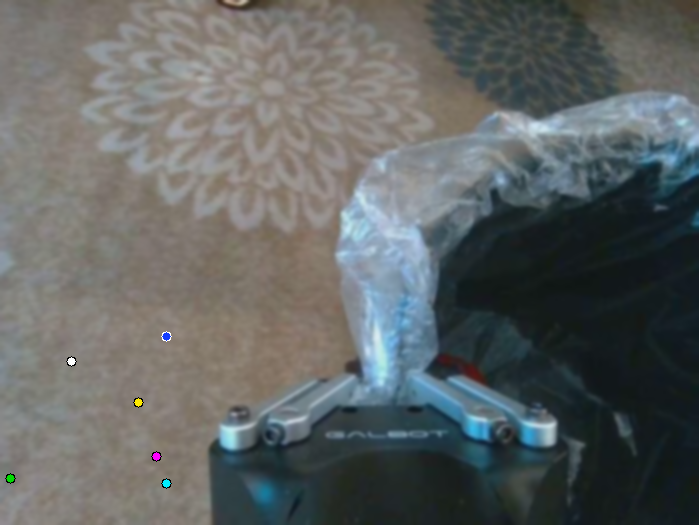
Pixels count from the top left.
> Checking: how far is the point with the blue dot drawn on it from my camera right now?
about 17.3 in
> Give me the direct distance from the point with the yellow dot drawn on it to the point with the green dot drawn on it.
about 4.2 in
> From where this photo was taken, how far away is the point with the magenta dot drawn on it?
about 15.5 in
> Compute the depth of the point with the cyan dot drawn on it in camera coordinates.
about 15.2 in
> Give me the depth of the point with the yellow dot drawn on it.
about 16.1 in
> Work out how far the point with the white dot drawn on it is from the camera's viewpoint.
about 16.1 in
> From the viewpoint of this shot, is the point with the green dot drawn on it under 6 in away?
no
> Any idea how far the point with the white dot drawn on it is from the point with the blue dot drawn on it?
about 3.3 in
